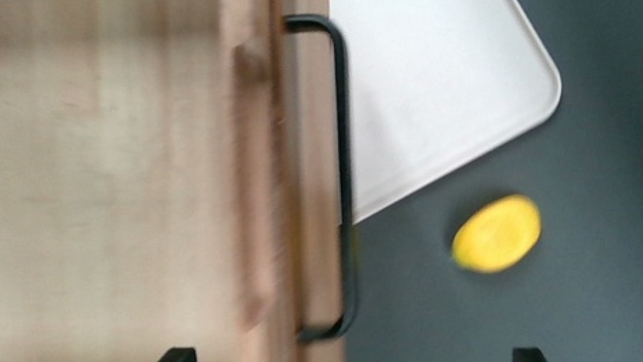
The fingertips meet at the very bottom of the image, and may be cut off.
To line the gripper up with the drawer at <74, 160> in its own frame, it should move 20.6 centimeters to the left and 3.5 centimeters up.
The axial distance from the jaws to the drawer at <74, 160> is 21.8 centimeters.
